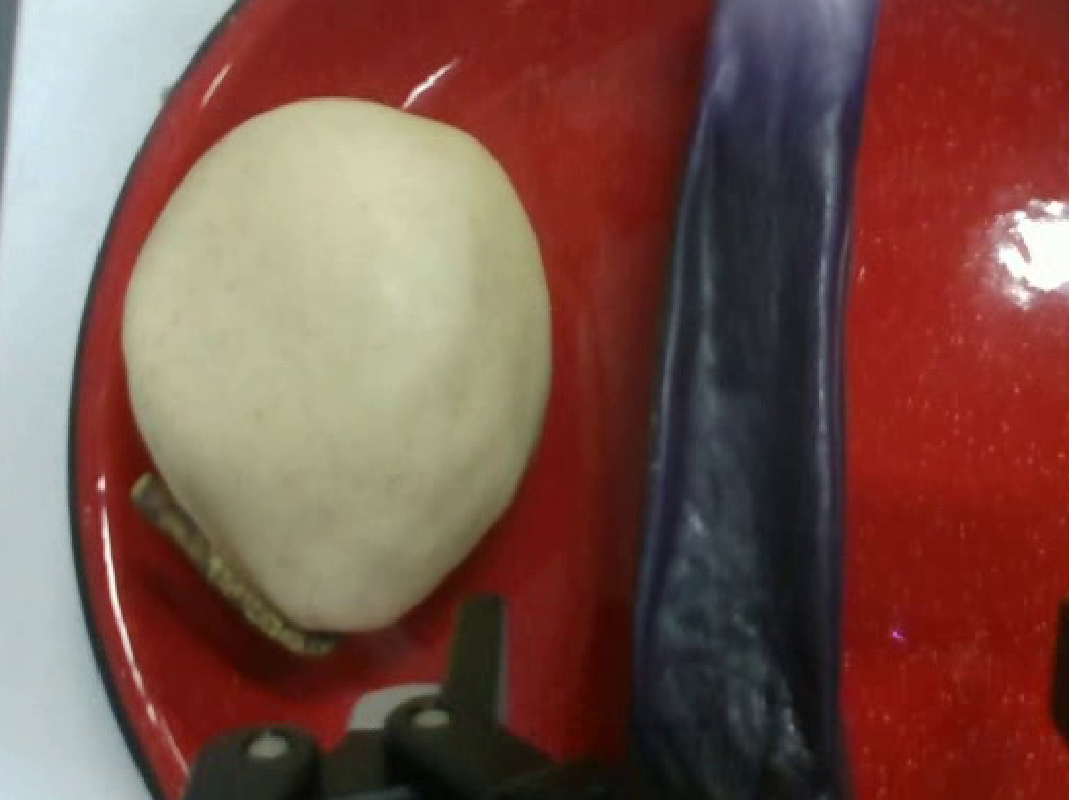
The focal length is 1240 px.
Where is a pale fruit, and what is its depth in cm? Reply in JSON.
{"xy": [333, 362], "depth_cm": 19.1}
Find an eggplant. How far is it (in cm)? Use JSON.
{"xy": [762, 429], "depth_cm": 22.0}
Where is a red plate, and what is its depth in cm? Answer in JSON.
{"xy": [1037, 429], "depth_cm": 22.8}
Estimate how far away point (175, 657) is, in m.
0.222
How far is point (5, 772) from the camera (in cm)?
25.5
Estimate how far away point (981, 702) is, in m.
0.222
